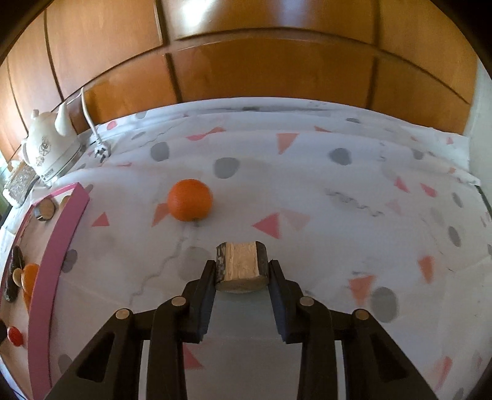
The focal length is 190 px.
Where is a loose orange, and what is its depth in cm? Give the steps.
Location: (190, 200)
Opposite edges: (190, 178), (190, 221)
Apparent size = 221 − 178 = 43 px
True size ≈ 3.6 cm
Depth = focal length × true size ÷ apparent size = 190 × 3.6 ÷ 43 = 15.9 cm
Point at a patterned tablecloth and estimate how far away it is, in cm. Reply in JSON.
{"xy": [338, 200], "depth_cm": 16.9}
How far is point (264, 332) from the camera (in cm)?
10.5
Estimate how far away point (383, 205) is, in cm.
16.0
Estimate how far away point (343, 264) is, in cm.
12.9
